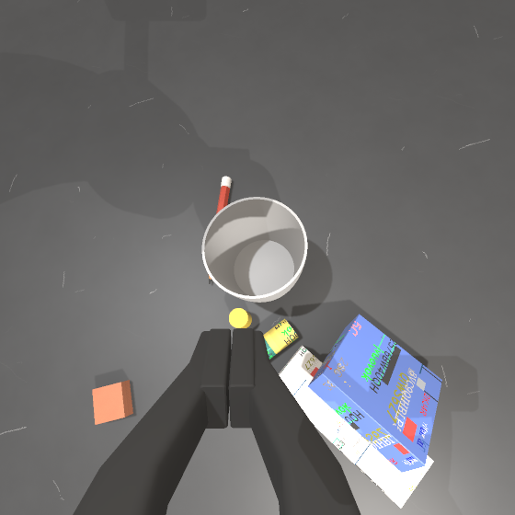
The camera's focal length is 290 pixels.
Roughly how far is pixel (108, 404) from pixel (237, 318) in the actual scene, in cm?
14.4 centimeters.
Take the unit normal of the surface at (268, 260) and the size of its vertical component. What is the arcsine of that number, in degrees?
90 deg.
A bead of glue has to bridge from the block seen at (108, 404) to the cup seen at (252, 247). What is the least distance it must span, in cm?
13.6 centimeters.
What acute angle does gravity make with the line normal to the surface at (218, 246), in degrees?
86 deg.
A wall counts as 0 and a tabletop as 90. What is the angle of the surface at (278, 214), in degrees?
3 deg.
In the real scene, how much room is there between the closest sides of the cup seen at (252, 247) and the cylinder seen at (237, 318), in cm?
0.9 centimeters.
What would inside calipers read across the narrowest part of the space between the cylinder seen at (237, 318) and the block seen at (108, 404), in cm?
11.7 centimeters.
